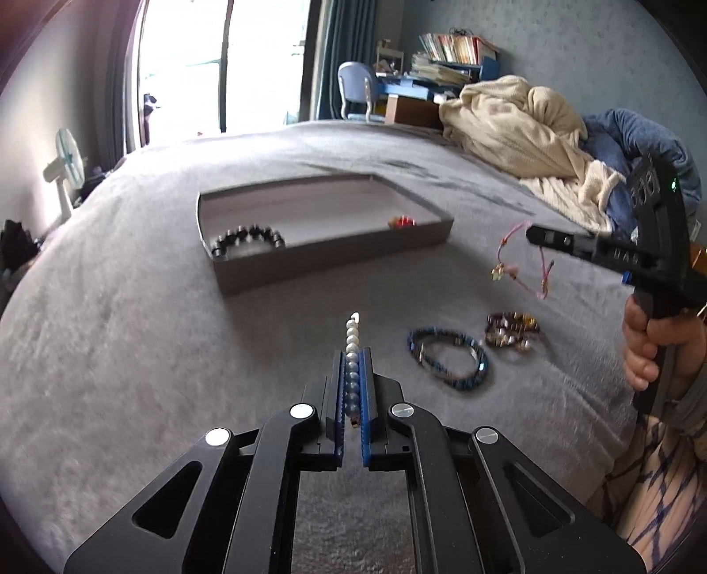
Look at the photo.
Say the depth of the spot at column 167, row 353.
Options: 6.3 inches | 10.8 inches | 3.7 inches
6.3 inches
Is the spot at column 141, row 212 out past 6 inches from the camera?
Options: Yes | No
Yes
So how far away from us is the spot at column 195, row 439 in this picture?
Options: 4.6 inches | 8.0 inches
4.6 inches
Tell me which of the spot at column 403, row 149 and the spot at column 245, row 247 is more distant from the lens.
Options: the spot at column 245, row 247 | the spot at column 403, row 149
the spot at column 403, row 149
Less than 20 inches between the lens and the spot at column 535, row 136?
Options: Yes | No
No
